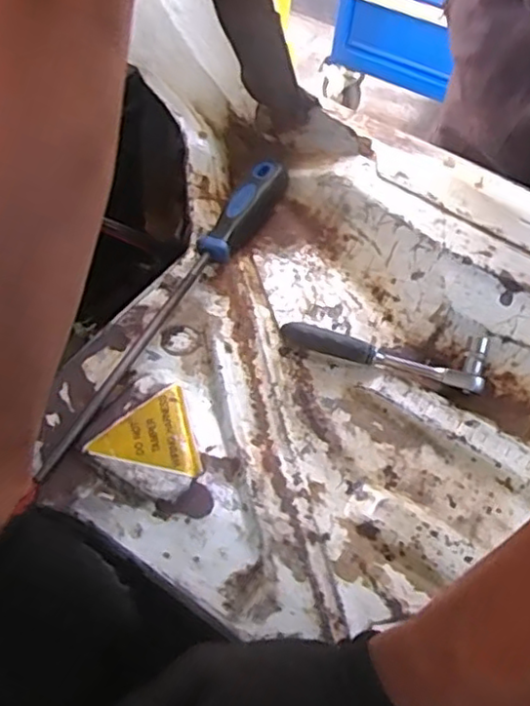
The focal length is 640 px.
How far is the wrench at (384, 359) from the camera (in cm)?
41.6
